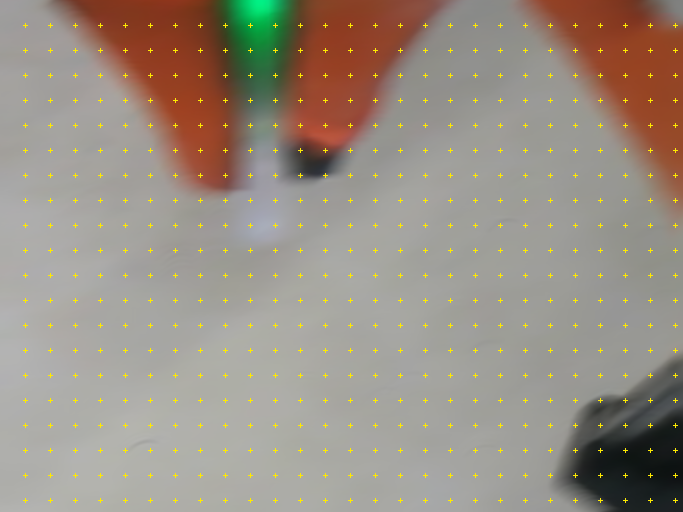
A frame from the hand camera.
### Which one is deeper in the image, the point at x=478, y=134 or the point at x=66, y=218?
point at x=478, y=134

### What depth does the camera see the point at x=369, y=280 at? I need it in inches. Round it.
16

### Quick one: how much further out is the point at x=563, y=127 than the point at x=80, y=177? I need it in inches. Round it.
3

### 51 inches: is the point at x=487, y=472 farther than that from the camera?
No.

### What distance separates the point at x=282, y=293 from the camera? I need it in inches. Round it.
16

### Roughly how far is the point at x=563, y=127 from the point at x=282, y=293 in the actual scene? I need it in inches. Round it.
5

